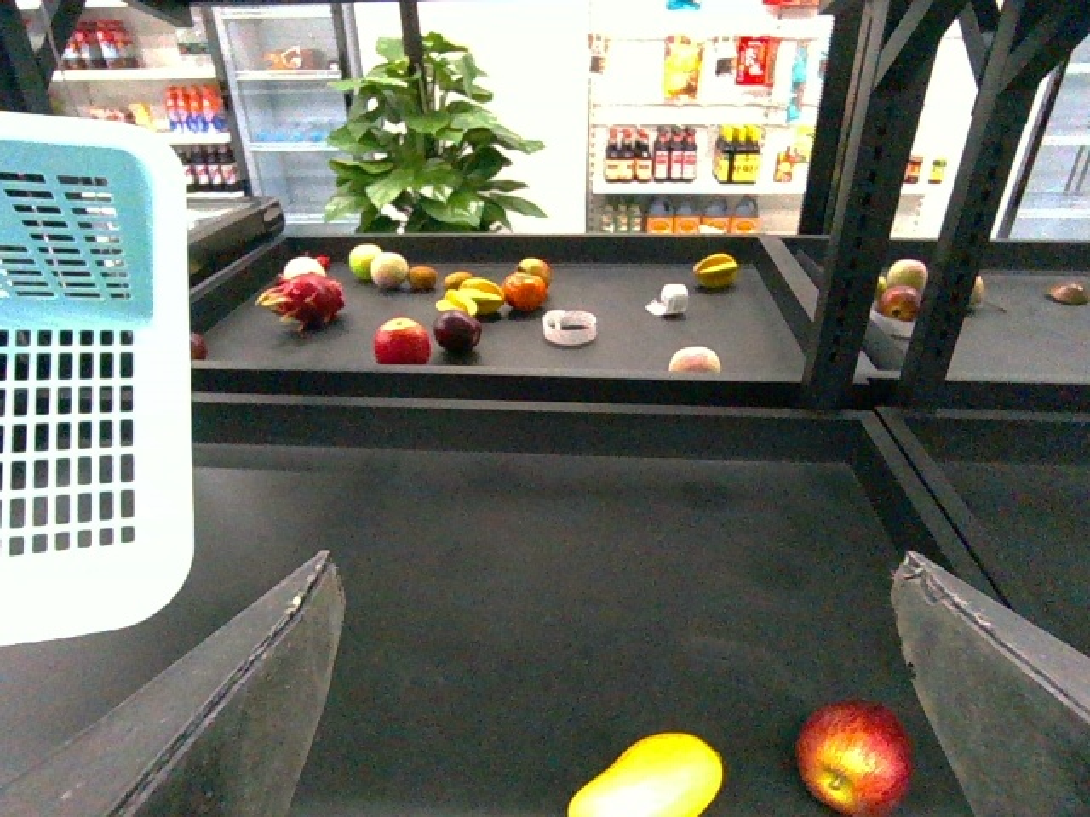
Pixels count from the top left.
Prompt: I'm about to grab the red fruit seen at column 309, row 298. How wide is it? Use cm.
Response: 9.6 centimetres

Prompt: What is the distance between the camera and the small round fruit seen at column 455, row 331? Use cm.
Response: 116.5 centimetres

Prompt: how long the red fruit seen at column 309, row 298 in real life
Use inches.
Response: 5.3 inches

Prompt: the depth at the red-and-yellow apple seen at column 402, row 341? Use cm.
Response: 110.2 centimetres

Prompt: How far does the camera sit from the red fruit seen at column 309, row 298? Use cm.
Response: 126.7 centimetres

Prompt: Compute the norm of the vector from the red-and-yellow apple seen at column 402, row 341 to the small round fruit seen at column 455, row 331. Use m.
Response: 0.103 metres

